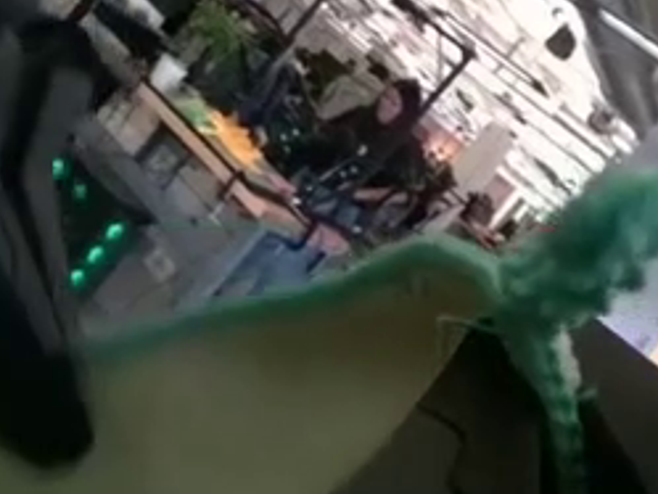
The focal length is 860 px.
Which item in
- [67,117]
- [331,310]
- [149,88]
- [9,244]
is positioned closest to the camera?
[331,310]

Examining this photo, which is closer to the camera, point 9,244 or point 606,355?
point 606,355

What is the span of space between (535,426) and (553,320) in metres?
0.02

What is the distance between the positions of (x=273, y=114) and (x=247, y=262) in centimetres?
62.2

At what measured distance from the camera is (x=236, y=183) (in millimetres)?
3461

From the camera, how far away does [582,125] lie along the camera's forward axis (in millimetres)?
4178

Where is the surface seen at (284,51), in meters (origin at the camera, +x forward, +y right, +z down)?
(3.619, -0.180, -0.826)

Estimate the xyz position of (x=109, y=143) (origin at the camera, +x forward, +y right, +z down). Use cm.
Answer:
(368.4, -90.1, -43.6)

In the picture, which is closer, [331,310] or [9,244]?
[331,310]

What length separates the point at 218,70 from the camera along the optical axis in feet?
11.78

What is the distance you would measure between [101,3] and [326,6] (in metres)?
0.95

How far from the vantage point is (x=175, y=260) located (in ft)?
11.68

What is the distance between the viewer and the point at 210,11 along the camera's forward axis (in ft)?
11.91

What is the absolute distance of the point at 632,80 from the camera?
160.73 inches

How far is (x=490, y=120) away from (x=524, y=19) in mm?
569

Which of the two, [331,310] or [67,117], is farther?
[67,117]

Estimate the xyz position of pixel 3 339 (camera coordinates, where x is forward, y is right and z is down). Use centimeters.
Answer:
(17.1, -6.1, 1.7)

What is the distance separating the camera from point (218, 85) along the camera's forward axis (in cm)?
358.4

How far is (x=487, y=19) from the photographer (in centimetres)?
431.0

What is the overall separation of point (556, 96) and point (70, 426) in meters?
4.29

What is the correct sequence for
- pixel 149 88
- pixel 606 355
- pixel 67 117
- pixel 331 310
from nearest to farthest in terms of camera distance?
pixel 606 355 → pixel 331 310 → pixel 67 117 → pixel 149 88

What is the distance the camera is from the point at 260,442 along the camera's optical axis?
0.485ft

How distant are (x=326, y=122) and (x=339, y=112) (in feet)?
0.25
